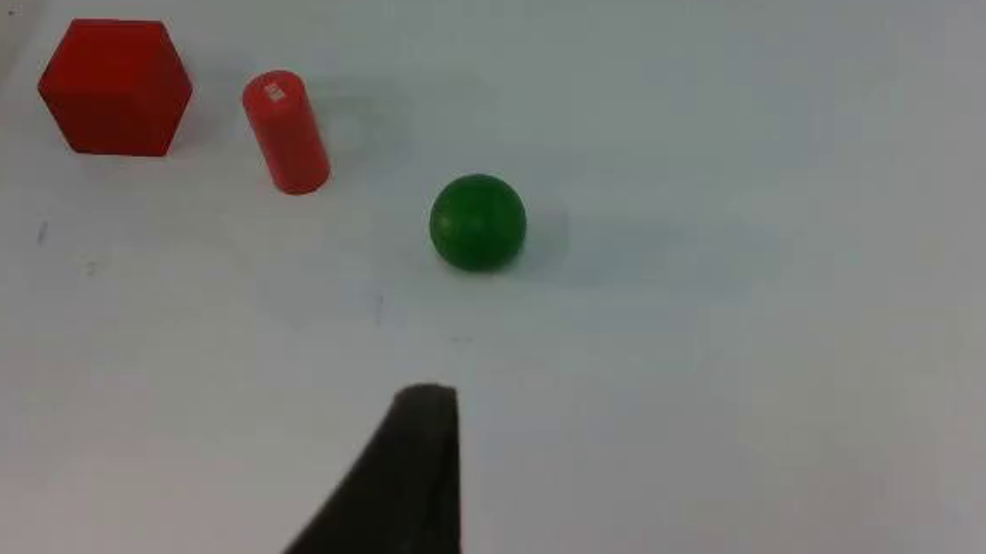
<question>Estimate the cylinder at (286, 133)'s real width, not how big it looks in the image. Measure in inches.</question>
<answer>1.2 in</answer>
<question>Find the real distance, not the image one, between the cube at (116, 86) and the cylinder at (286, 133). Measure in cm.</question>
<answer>9.0 cm</answer>
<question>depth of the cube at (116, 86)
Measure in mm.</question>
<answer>501 mm</answer>
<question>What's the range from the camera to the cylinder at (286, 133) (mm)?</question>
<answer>480 mm</answer>
